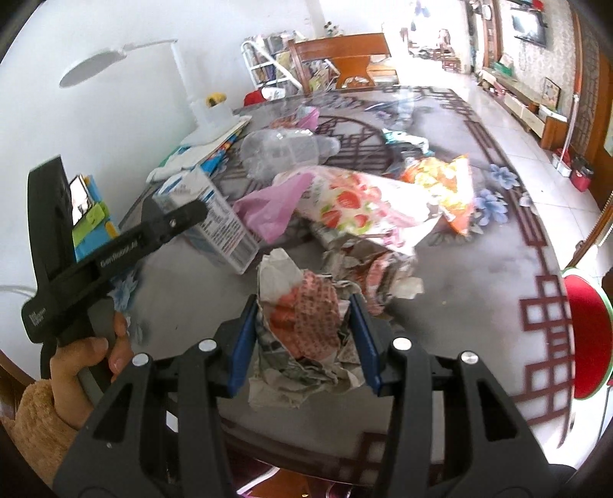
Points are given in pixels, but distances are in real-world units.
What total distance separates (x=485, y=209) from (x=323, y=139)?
0.25 metres

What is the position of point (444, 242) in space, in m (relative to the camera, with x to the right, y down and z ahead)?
(0.157, 0.003, 0.234)

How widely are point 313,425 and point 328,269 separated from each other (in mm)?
142

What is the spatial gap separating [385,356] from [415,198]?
15.9 centimetres

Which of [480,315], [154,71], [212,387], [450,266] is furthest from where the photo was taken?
[154,71]

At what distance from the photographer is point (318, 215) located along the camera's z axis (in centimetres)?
22.6

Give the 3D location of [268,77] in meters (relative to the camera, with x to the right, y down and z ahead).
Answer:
(-0.188, -0.847, 1.005)

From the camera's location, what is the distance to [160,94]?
55.1 cm

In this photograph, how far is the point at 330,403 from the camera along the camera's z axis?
0.17m

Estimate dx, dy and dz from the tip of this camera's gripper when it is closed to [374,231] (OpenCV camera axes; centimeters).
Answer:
(5.8, -4.4, 6.4)

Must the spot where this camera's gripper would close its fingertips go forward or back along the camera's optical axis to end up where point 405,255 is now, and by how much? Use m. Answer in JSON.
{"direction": "forward", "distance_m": 0.051}

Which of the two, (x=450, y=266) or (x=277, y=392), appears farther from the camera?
(x=450, y=266)

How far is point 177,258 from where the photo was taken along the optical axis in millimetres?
331

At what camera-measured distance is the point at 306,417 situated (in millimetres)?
161

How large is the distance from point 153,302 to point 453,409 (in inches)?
14.20

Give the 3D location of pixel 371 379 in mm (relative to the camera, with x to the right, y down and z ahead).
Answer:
(23, 47, 68)

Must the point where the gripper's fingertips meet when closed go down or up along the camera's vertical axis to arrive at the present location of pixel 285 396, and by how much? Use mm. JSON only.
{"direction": "down", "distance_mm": 44}

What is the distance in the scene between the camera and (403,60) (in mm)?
533

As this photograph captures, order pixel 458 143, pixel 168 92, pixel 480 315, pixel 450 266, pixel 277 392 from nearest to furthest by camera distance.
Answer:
pixel 277 392, pixel 480 315, pixel 450 266, pixel 458 143, pixel 168 92

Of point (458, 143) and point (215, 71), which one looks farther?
point (215, 71)

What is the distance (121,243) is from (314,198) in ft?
0.57

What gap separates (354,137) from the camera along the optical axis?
42.1cm

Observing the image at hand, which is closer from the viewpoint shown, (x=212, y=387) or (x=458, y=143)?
(x=212, y=387)

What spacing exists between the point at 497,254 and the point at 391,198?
15.0 centimetres

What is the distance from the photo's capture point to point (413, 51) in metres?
3.25

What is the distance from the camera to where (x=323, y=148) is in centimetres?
33.5

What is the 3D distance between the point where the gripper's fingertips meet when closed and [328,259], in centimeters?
8.7
